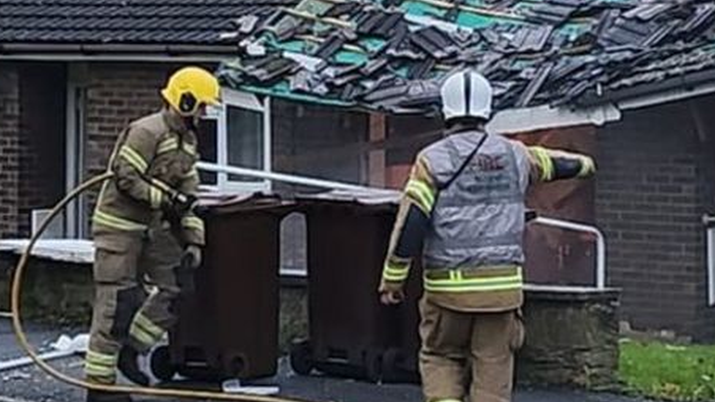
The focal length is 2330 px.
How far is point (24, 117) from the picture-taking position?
21.8 metres

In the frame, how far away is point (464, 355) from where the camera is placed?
1045cm

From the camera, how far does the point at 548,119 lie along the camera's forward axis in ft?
54.4

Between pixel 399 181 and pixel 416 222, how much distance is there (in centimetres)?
893

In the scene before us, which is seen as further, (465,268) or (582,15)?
(582,15)

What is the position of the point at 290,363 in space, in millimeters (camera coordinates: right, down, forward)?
(-388, 940, 13568)

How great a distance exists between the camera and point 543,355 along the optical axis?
43.1 feet

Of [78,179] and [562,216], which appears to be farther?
[78,179]

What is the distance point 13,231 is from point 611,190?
6113mm

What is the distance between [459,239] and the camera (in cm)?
1027

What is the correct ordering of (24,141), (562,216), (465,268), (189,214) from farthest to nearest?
(24,141), (562,216), (189,214), (465,268)

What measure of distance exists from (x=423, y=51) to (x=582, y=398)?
255 inches

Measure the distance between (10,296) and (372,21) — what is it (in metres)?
4.87

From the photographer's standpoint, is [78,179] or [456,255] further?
[78,179]

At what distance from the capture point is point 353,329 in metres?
13.0

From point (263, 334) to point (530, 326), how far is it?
1.58 metres

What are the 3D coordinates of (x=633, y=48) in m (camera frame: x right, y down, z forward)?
(2.08, -1.15, 17.45)

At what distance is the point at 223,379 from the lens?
1267cm

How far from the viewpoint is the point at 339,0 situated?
20557 mm

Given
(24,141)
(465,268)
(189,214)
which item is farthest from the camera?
(24,141)

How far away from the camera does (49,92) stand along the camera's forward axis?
22.0m

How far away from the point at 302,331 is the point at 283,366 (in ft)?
1.36

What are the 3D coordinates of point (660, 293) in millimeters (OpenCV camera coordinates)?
(2448, 750, 18739)
